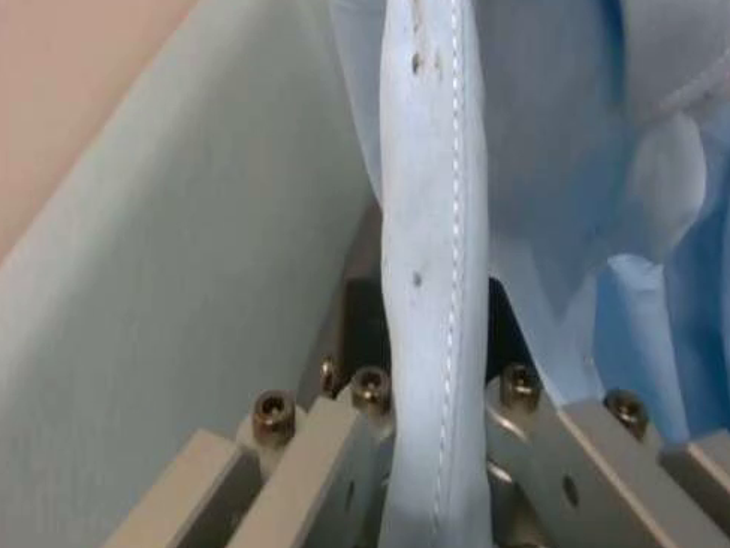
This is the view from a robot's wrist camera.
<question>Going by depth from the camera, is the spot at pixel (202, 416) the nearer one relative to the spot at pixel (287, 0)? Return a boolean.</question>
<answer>True</answer>
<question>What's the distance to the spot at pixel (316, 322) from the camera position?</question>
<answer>~0.82 m.</answer>
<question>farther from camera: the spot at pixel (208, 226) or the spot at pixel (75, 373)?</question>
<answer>The spot at pixel (208, 226).</answer>
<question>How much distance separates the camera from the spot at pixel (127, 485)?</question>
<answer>~0.53 m.</answer>
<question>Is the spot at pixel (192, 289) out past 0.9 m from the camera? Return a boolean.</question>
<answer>False</answer>
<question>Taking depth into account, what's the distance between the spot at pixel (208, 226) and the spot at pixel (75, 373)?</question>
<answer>~0.20 m.</answer>
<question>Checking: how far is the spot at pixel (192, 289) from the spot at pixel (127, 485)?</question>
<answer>~0.18 m.</answer>
